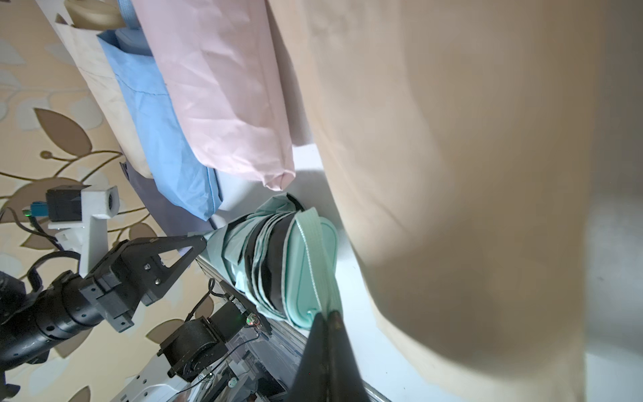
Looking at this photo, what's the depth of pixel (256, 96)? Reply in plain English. From the viewpoint of this photo, pixel (256, 96) is 9.5 cm away.
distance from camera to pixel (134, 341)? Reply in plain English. From the lens, pixel (134, 341) is about 63.9 cm away.
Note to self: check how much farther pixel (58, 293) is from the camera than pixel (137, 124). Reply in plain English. Seen from the camera, pixel (58, 293) lies further off than pixel (137, 124) by about 4.7 cm.
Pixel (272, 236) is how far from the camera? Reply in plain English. The z-distance from the camera to pixel (272, 236) is 14.5 cm.
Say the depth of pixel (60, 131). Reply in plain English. In this image, the depth of pixel (60, 131) is roughly 51.3 cm.
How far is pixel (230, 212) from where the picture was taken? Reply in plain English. Pixel (230, 212) has a depth from the camera of 26.3 cm.
